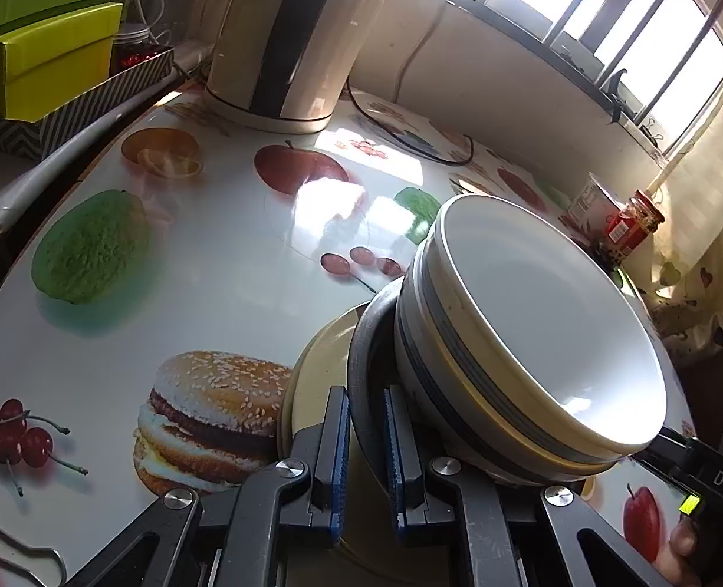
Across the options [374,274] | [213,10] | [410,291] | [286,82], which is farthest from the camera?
[213,10]

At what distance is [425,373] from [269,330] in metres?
0.11

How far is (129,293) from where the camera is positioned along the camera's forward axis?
162mm

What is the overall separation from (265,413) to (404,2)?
0.58 meters

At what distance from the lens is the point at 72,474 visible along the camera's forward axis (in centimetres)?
10.1

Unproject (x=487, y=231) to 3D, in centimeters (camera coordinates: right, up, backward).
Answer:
(5.1, 2.5, -13.9)

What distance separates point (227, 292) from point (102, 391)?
0.287ft

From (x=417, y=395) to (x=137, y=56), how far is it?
17.35 inches

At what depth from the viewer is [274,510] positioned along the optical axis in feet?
0.20

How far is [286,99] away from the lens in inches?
11.46

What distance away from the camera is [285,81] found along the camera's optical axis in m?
0.27

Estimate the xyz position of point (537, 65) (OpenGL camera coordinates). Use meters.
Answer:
(0.302, 0.397, -0.482)

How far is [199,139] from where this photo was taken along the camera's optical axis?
264mm

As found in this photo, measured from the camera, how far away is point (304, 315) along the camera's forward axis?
202 millimetres

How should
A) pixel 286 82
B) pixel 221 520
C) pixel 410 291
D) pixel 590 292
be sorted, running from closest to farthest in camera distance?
pixel 221 520, pixel 410 291, pixel 590 292, pixel 286 82

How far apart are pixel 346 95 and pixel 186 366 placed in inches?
17.51

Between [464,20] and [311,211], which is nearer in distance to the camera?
[311,211]

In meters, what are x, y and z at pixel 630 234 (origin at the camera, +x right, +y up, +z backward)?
(0.399, 0.091, -0.427)

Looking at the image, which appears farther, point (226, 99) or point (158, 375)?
point (226, 99)

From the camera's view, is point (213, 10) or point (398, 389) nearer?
point (398, 389)

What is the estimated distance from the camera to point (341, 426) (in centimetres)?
9.4

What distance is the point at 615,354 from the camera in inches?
5.00

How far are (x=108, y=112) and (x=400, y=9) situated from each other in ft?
1.45
